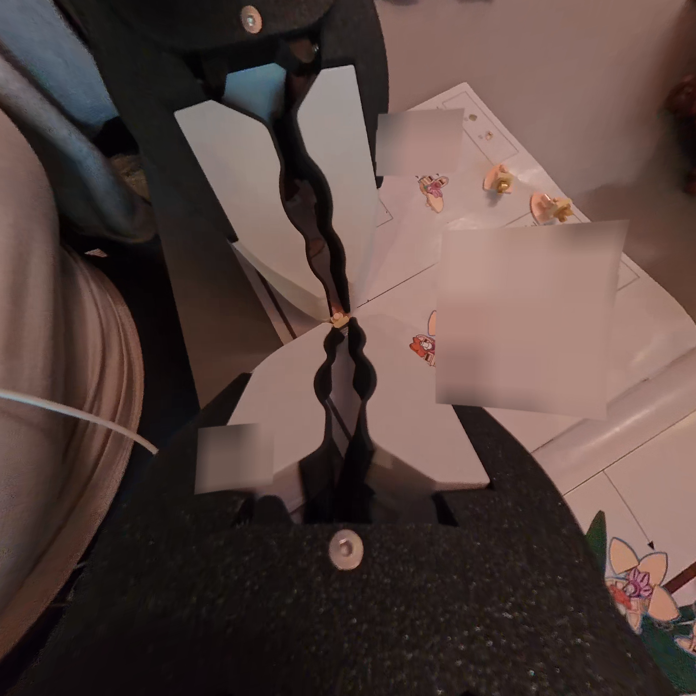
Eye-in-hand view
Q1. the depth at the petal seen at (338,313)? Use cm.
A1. 14.5 cm

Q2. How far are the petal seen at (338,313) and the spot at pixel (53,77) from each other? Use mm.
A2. 178 mm

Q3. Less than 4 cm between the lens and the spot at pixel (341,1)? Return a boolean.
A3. false

